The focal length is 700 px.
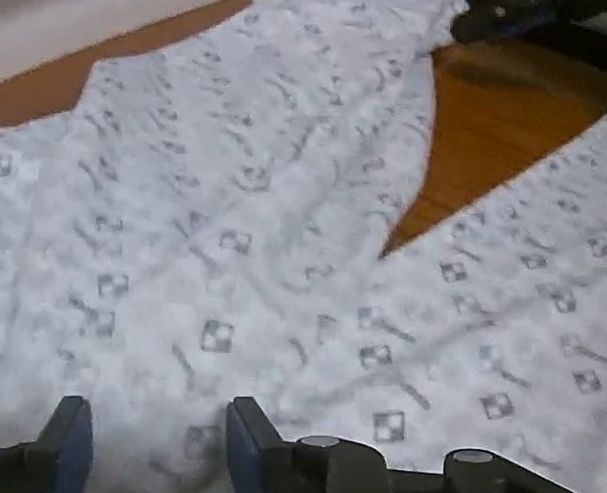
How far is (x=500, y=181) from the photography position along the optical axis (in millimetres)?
308

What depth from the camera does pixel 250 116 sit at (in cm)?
31.9

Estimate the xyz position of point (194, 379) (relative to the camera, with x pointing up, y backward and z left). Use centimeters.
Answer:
(-3.5, -18.1, 2.8)

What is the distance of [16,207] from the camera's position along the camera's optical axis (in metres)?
0.245

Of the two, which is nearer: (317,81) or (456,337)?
(456,337)

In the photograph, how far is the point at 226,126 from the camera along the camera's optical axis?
311 mm

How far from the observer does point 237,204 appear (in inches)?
10.12

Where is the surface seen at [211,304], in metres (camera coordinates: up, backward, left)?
(-0.017, -0.207, 0.027)

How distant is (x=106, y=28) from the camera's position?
0.418m

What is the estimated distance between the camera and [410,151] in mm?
310

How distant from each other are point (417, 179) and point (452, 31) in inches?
5.93

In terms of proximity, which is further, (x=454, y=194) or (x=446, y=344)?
(x=454, y=194)

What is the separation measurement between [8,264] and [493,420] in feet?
0.525

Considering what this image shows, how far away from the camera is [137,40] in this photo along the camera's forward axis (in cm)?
41.9

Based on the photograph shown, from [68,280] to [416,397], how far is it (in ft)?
0.367

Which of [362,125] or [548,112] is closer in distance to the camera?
[362,125]

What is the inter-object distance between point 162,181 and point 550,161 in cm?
18.2
